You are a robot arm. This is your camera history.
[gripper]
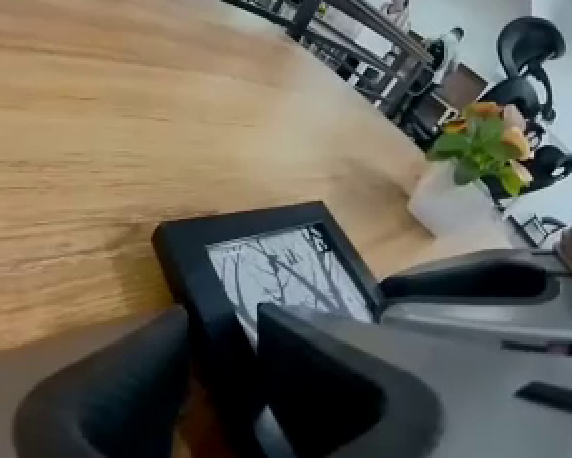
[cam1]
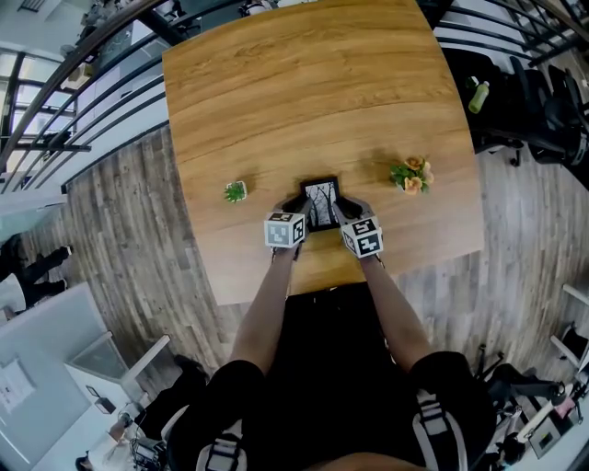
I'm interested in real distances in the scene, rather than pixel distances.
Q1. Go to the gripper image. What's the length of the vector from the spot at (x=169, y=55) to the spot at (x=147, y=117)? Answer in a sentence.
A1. In the real scene, the spot at (x=169, y=55) and the spot at (x=147, y=117) are separated by 12.9 cm, point to point.

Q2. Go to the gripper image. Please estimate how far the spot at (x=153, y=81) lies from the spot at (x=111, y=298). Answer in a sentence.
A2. Between the spot at (x=153, y=81) and the spot at (x=111, y=298), the distance is 18.6 cm.

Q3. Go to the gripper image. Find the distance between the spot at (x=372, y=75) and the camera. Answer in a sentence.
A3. Seen from the camera, the spot at (x=372, y=75) lies at a depth of 224.8 cm.

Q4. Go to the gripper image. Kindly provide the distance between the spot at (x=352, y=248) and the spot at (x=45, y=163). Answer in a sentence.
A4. As the crow flies, the spot at (x=352, y=248) to the spot at (x=45, y=163) is 16.3 cm.

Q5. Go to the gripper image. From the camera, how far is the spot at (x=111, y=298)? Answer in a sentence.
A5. In camera coordinates, the spot at (x=111, y=298) has a depth of 10.3 cm.

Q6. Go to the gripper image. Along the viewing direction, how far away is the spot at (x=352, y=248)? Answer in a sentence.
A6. The spot at (x=352, y=248) lies at roughly 16.8 cm from the camera.

